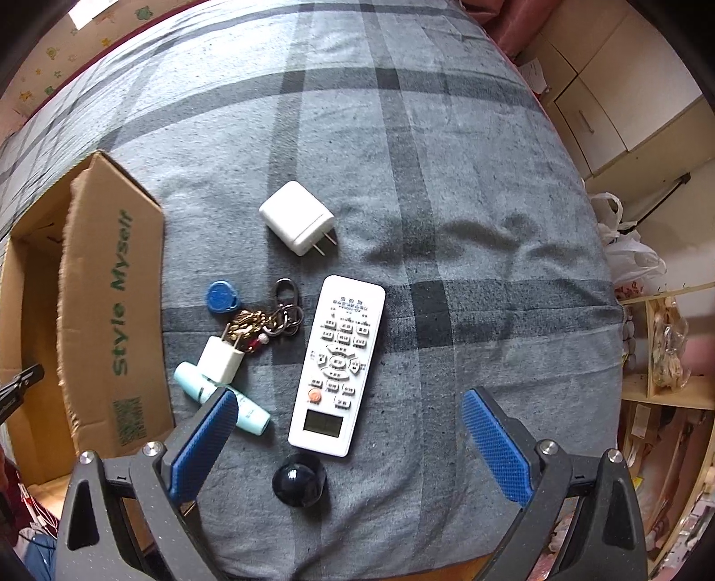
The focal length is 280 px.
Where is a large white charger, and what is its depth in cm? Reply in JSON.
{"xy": [297, 216], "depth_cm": 20.2}
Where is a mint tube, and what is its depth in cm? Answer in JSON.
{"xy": [252, 415], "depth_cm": 18.6}
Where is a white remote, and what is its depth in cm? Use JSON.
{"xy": [338, 364], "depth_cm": 19.6}
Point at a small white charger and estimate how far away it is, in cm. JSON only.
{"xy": [220, 359], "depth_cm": 18.9}
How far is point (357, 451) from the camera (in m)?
0.20
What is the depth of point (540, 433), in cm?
19.4
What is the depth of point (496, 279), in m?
0.22
